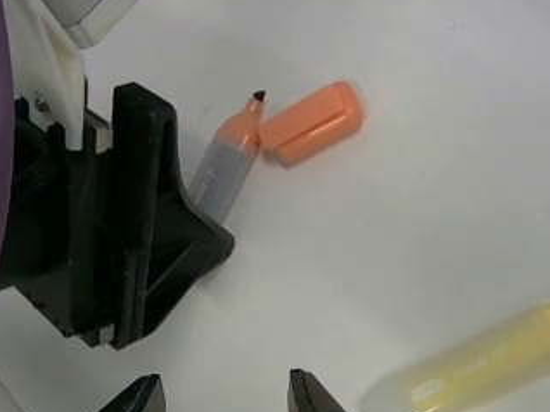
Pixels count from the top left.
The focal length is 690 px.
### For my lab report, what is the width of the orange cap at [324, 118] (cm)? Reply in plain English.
It's about 2.4 centimetres across.

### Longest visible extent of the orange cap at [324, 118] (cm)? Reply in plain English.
About 4.6 centimetres.

